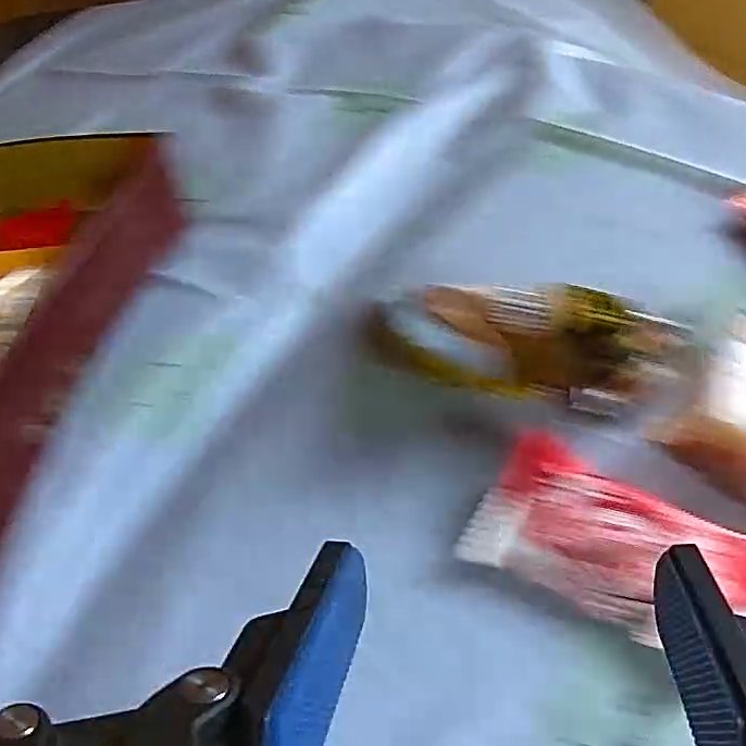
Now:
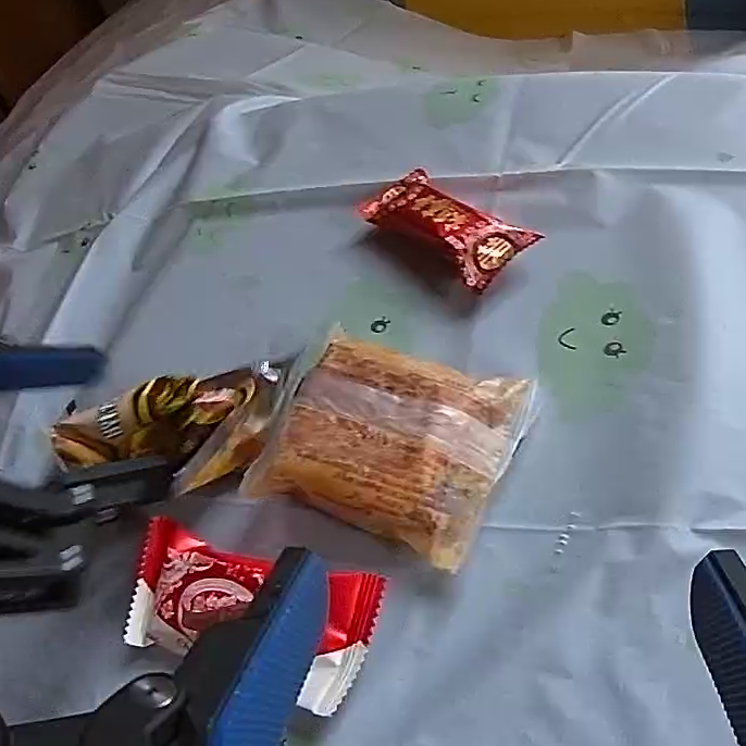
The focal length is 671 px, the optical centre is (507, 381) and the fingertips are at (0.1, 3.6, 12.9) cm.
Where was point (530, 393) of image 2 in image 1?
out of view
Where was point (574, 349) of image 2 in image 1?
out of view
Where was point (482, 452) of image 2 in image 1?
out of view
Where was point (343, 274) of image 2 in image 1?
[708, 253]
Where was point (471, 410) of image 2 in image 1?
out of view
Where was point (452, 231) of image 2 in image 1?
out of view
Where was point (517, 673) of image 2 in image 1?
out of view
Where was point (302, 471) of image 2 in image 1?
[722, 430]
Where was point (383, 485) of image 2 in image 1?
out of view
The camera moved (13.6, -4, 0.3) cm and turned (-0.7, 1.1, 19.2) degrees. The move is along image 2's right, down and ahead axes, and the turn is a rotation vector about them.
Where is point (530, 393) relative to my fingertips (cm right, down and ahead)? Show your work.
Same point in image 1: out of view, so can't triangulate
Depth ~ 23.3 cm
Right of the camera = (x - centre x) * depth / focal length = (530 - 507) * 23.3 / 671 = 0.8 cm
Down from the camera = (y - centre y) * depth / focal length = (393 - 381) * 23.3 / 671 = 0.4 cm
From the fingertips = (right, down, depth) - fingertips = (0.8, 0.4, 23.3) - (0.1, 3.6, 12.9) = (0.7, -3.2, 10.4) cm
Would the fingertips close on that exact spot? no
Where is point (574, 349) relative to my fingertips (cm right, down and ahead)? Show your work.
Same point in image 1: out of view, so can't triangulate
Depth ~ 24.8 cm
Right of the camera = (x - centre x) * depth / focal length = (574 - 507) * 24.8 / 671 = 2.5 cm
Down from the camera = (y - centre y) * depth / focal length = (349 - 381) * 24.8 / 671 = -1.2 cm
From the fingertips = (right, down, depth) - fingertips = (2.5, -1.2, 24.8) - (0.1, 3.6, 12.9) = (2.4, -4.8, 11.9) cm
Would the fingertips close on that exact spot? no
